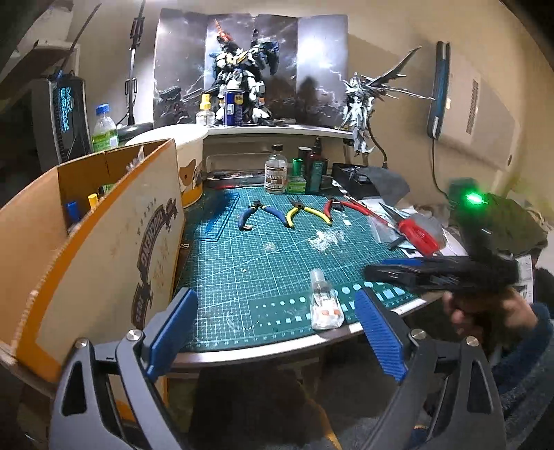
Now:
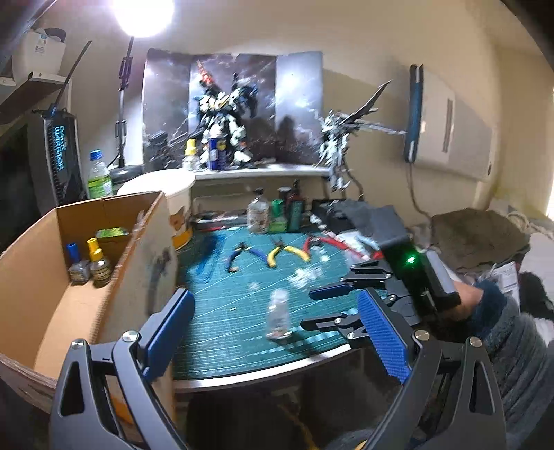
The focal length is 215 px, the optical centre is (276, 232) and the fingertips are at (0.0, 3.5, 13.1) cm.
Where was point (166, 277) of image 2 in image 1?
[169, 231]
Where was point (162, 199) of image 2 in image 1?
[171, 145]
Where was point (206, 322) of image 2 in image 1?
[213, 285]
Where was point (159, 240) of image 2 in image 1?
[163, 186]
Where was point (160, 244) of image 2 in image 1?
[163, 193]
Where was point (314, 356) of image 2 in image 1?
[333, 330]
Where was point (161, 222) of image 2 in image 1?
[166, 171]
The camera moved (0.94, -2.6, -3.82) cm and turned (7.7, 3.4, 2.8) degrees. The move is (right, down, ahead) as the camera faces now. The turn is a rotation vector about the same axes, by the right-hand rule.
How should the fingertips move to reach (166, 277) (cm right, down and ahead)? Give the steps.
Match in image 1: (169, 231)
Lens distortion: too large to triangulate
Estimated depth ≈ 27.4 cm
Right of the camera ≈ -15.8 cm
Down from the camera ≈ 6.4 cm
Offset = (right, down, depth) − fingertips = (-15.8, 6.4, 27.4) − (0.0, 3.5, 13.1) = (-15.8, 2.9, 14.3) cm
Between the fingers? no
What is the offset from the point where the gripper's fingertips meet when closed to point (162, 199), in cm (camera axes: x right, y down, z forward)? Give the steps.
Match in image 1: (171, 145)
Lens distortion: too large to triangulate
Estimated depth ≈ 30.1 cm
Right of the camera ≈ -17.8 cm
Down from the camera ≈ -5.1 cm
Offset = (right, down, depth) − fingertips = (-17.8, -5.1, 30.1) − (0.0, 3.5, 13.1) = (-17.8, -8.6, 17.0) cm
Between the fingers? no
